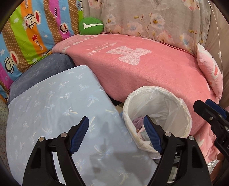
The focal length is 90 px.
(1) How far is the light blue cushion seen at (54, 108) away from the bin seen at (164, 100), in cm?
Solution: The distance is about 45 cm.
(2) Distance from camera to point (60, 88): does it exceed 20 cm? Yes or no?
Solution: Yes.
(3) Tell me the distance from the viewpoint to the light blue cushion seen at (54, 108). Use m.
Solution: Maybe 0.27 m.
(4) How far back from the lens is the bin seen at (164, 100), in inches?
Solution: Approximately 13 in.
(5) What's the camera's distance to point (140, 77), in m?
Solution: Close to 0.36 m.
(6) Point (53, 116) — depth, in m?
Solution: Depth: 0.25 m.
